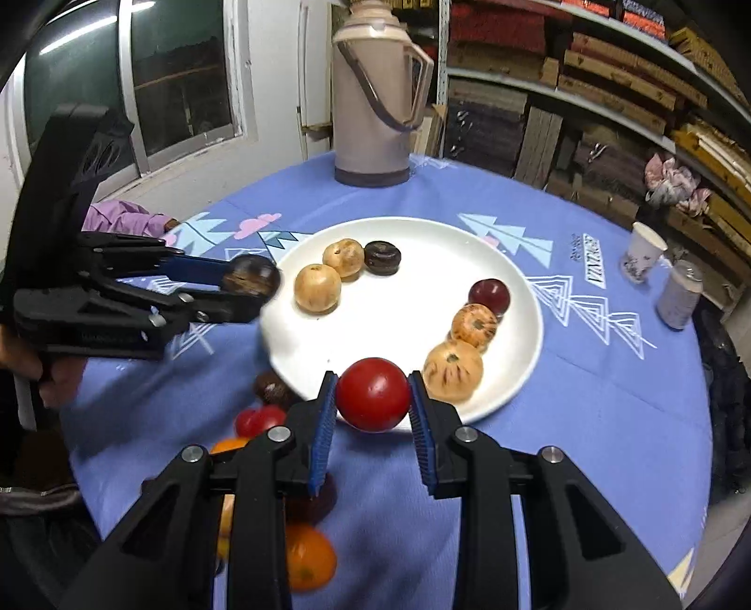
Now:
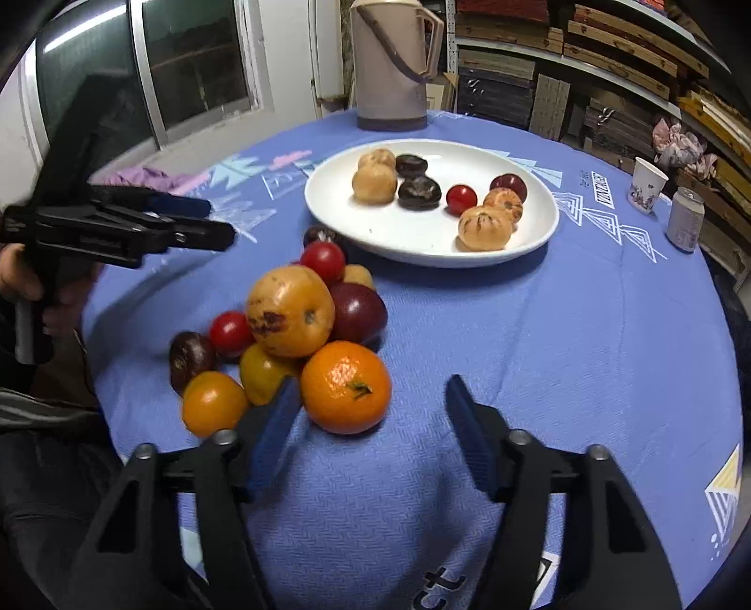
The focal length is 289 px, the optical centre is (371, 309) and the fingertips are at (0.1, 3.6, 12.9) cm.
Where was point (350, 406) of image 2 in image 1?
[301, 584]
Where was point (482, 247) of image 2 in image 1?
[446, 395]
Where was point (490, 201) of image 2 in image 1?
[460, 328]
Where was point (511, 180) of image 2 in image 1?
[493, 289]
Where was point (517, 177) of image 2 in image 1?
[501, 282]
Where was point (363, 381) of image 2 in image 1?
[310, 569]
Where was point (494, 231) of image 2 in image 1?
[462, 384]
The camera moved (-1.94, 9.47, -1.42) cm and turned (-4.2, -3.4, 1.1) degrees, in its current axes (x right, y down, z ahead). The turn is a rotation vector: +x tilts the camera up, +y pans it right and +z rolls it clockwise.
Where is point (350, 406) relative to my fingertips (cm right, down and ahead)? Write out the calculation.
In image 1: (301, 584)
Lens distortion: too large to triangulate
Depth by eye ≈ 12.1 cm
Right of the camera ≈ -0.9 cm
Down from the camera ≈ 4.3 cm
From the fingertips = (right, down, depth) - fingertips = (-0.9, 4.3, 12.1) - (0.1, 3.6, 12.9) = (-1.0, 0.7, -0.8) cm
Between the fingers? yes
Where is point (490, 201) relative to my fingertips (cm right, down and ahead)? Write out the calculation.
In image 1: (460, 328)
Lens distortion: too large to triangulate
Depth by eye ≈ 23.2 cm
Right of the camera ≈ 10.8 cm
Down from the camera ≈ -9.7 cm
From the fingertips = (right, down, depth) - fingertips = (10.8, -9.7, 23.2) - (0.1, 3.6, 12.9) = (10.7, -13.3, 10.3) cm
Between the fingers? no
